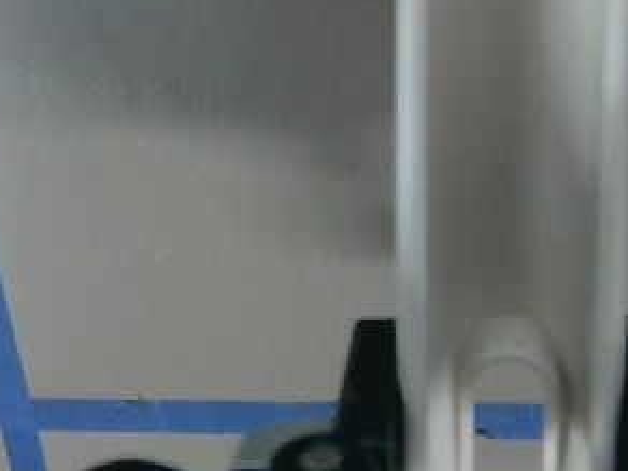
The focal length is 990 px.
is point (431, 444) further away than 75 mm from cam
yes

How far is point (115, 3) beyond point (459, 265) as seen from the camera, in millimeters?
50

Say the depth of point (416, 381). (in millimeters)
145

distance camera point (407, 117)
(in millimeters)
158

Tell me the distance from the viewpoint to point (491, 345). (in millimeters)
169

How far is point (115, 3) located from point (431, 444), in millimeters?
119

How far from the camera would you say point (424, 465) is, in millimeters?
154

